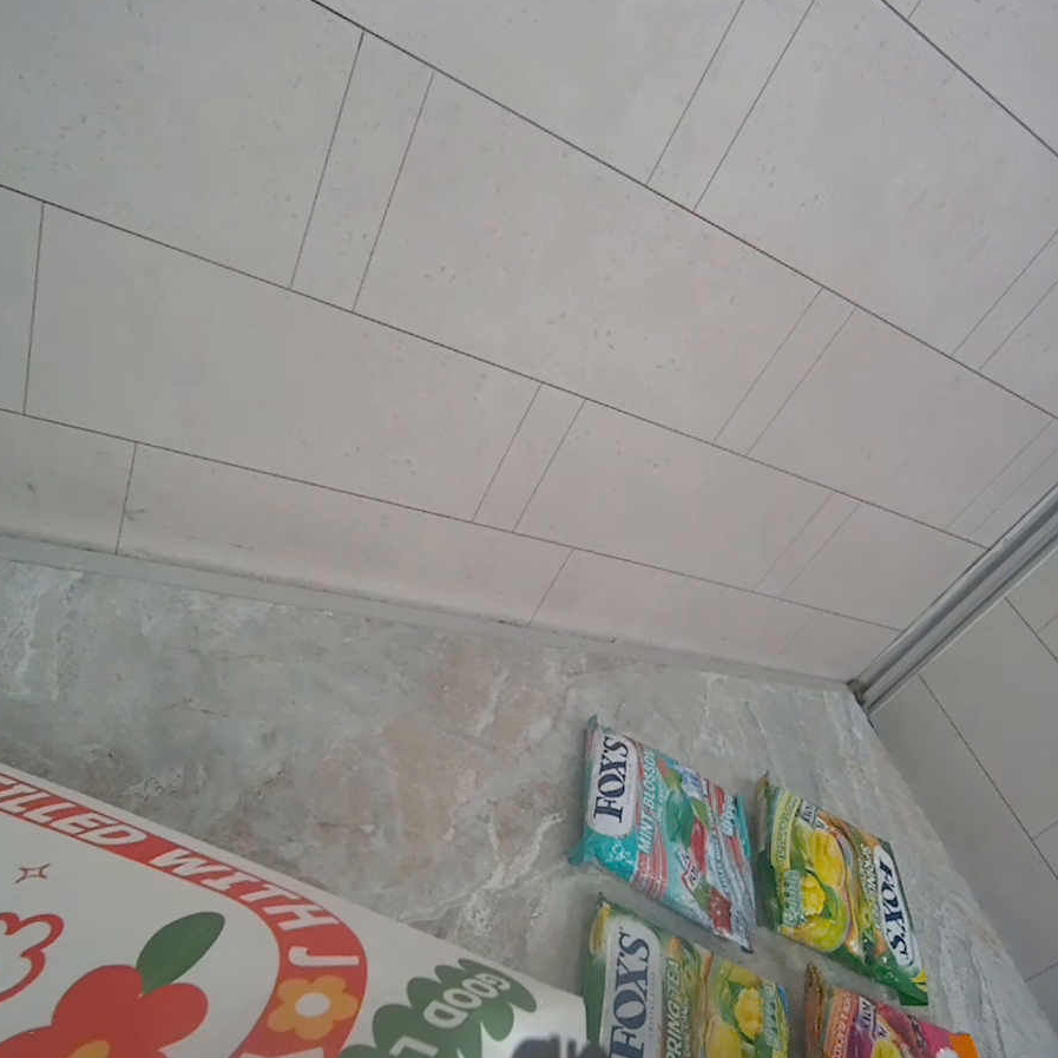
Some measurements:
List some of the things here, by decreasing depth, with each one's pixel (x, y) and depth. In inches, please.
- Fox's candy bag: [830, 886]; 24.7 in
- Fox's candy bag: [650, 820]; 23.1 in

